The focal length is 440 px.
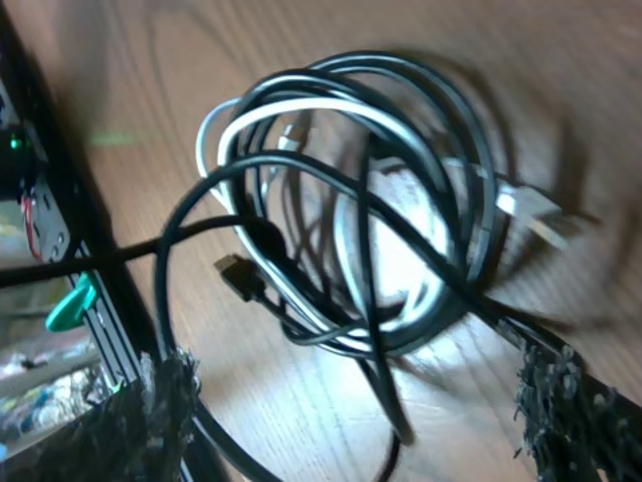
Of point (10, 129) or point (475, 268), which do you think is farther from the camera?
point (10, 129)

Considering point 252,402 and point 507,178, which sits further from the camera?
point 252,402

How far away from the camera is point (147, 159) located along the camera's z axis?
12.38 inches

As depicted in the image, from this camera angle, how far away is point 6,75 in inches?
15.78

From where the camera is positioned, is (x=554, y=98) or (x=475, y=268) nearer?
(x=554, y=98)

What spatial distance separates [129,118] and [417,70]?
0.768 ft

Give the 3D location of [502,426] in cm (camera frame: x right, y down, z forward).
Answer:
(7.4, 7.5, 17.2)

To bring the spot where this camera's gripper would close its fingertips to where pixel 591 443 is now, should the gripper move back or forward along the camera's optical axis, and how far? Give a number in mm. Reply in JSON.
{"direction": "back", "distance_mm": 28}

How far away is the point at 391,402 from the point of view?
20.2 cm

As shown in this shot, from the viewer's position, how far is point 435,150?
0.573ft

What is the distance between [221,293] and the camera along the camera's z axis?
28.1 cm

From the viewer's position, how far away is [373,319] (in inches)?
7.05

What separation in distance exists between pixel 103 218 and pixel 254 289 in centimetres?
20.3

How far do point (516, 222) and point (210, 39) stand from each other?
199 mm

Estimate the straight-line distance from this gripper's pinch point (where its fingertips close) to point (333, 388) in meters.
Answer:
0.142

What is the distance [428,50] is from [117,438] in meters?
0.164

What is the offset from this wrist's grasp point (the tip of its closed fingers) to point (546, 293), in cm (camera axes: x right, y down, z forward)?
(7.8, -1.5, 5.9)

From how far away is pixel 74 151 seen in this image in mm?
389

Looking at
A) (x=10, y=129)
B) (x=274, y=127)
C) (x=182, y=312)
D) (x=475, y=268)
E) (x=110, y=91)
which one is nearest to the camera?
(x=475, y=268)

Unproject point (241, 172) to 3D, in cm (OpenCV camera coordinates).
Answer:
(-3.4, -3.0, 18.9)

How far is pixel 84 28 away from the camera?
13.63 inches

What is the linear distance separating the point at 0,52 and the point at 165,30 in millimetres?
243

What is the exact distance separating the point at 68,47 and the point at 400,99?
322 millimetres

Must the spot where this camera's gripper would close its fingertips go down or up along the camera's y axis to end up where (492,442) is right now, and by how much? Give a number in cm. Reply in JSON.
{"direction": "down", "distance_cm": 4.9}

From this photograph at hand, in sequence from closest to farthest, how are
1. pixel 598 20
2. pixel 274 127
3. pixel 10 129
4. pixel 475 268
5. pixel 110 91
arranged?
pixel 598 20 < pixel 475 268 < pixel 274 127 < pixel 110 91 < pixel 10 129

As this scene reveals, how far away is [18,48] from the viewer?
430mm

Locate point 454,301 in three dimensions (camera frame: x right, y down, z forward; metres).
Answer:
(0.053, 0.024, 0.170)
